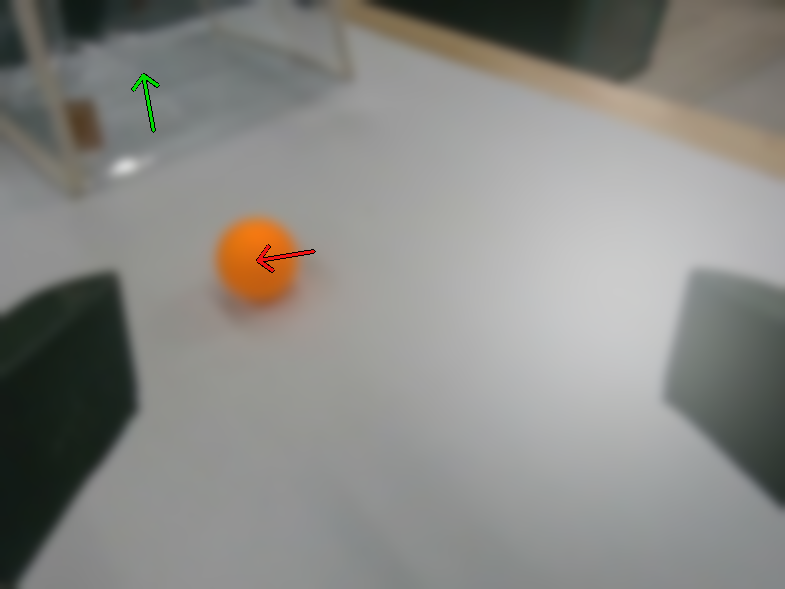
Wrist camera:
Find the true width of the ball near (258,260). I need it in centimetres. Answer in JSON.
{"value_cm": 3.9}
